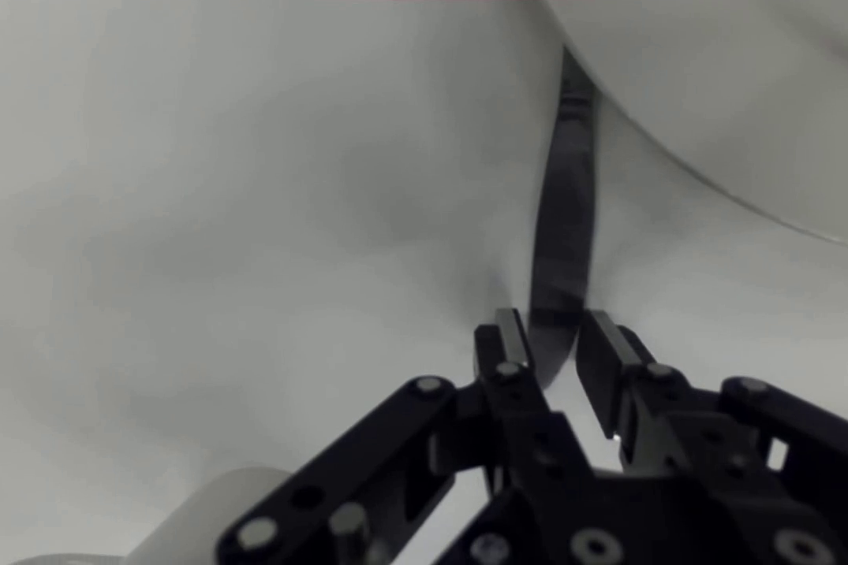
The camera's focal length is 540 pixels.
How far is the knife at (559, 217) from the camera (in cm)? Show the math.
True size ≈ 1.6 cm
Opposite edges: (537, 215), (594, 222)
Apparent size = √((594 − 537)² + (222 − 215)²) = 57 px
Depth = focal length × true size / apparent size = 540 × 1.6 / 57 = 15.2 cm
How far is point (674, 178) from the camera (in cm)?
15.3
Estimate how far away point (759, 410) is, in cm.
11.1
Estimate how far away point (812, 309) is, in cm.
16.2
